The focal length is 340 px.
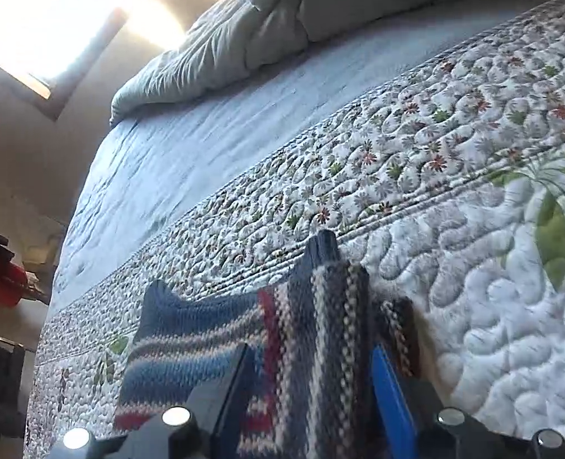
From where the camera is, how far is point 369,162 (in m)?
0.269

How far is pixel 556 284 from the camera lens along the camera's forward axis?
0.133 meters

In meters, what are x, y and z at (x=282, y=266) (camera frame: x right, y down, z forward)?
(0.000, 0.032, 0.291)

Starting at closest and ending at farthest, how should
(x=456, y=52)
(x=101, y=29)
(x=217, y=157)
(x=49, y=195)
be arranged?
(x=456, y=52) → (x=217, y=157) → (x=101, y=29) → (x=49, y=195)

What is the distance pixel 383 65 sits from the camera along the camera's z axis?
1.092 ft

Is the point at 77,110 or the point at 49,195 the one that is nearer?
the point at 77,110

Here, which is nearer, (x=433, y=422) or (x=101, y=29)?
(x=433, y=422)

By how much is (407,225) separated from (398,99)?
0.446 feet

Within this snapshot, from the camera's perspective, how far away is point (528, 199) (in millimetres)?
163

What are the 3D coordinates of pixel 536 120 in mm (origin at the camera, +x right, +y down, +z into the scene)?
(167, -80, 177)

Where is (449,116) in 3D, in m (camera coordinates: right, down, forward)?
(0.125, -0.090, 0.232)

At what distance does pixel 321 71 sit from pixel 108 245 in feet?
1.981

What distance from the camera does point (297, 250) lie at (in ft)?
0.942

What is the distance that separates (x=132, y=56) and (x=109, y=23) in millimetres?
252

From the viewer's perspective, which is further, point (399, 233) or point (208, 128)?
point (208, 128)

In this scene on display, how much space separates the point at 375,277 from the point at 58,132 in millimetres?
2449

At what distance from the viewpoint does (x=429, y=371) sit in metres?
0.163

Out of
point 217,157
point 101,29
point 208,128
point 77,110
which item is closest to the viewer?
point 217,157

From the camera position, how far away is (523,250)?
154 mm

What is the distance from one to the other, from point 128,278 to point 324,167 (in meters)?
0.427

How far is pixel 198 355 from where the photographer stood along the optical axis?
207 mm

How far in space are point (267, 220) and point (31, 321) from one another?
2.525 meters

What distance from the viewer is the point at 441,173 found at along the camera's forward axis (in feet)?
0.713
